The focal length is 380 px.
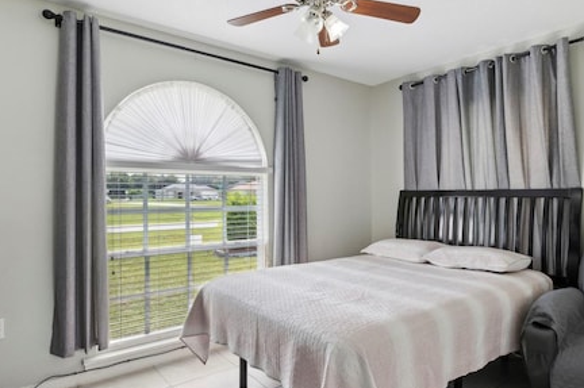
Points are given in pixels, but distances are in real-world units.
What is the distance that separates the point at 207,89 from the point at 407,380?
270 cm

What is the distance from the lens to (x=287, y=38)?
10.4 ft

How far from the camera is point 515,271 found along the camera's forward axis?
8.53 ft

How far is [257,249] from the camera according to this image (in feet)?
12.0

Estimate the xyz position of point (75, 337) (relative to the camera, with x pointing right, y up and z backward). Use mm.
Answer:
(-1401, -943, -2705)

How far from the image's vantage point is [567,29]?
2720 millimetres

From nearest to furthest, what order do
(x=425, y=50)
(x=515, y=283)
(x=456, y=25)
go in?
(x=515, y=283) → (x=456, y=25) → (x=425, y=50)

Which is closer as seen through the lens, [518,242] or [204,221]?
[518,242]

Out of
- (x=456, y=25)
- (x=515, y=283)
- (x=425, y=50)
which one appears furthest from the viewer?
(x=425, y=50)

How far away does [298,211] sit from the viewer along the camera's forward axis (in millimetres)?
3629

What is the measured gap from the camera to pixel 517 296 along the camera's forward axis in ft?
7.36

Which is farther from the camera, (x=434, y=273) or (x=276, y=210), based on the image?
(x=276, y=210)

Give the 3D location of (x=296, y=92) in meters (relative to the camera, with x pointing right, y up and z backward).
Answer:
(0.07, 0.97, -3.72)

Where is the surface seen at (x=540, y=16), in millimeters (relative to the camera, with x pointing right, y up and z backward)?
(1788, 1274, -2587)

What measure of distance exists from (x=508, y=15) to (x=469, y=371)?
239 centimetres

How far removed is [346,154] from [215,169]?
4.98 ft

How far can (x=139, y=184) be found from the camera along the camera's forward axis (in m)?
3.12

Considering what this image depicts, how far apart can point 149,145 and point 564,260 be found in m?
3.26

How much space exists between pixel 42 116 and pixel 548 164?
361 centimetres

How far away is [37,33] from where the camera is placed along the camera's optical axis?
272 centimetres

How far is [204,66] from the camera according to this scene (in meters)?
3.36

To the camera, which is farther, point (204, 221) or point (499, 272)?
point (204, 221)

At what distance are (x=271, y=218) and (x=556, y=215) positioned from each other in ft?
7.82
